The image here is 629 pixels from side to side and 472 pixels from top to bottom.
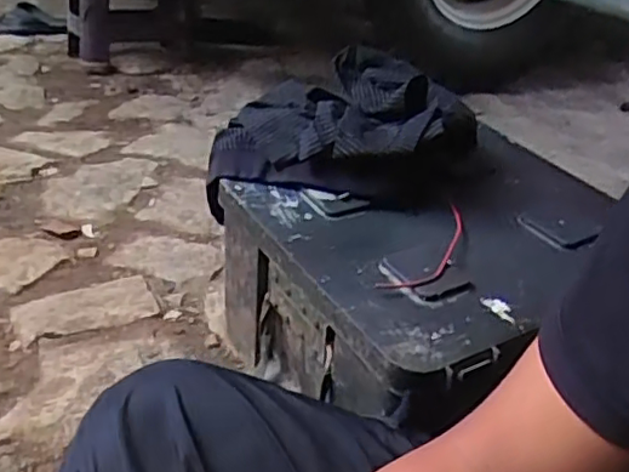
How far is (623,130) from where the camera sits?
1.553 m

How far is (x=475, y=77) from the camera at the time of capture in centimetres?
159.8

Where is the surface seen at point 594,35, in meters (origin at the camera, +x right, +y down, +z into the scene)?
(0.698, -0.498, 1.779)

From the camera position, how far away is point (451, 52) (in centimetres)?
152.6

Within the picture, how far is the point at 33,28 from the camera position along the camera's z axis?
1812 mm

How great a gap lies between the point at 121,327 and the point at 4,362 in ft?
0.462

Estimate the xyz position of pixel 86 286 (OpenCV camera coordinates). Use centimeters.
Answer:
(-31.0, 6.9, 96.7)

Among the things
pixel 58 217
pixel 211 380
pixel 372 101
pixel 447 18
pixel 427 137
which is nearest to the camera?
pixel 211 380

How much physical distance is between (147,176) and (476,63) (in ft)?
2.530

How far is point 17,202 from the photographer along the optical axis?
3.796ft

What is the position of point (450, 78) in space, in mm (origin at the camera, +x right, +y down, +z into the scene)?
(295, -343, 1550)

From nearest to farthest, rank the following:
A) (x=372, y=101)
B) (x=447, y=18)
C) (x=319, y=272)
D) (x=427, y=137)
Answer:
(x=319, y=272)
(x=427, y=137)
(x=372, y=101)
(x=447, y=18)

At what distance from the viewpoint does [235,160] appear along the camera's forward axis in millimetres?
769

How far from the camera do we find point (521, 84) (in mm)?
1726

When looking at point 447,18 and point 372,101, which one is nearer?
point 372,101

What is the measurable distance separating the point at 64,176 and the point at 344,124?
0.672m

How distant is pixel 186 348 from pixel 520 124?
1.045 metres

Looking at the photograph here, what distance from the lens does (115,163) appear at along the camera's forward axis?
4.194 feet

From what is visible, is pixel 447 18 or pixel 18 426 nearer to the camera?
pixel 18 426

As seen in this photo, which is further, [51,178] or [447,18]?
[447,18]

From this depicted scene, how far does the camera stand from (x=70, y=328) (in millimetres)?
886

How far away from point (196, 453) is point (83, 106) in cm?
123.5

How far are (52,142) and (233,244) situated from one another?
70.0cm
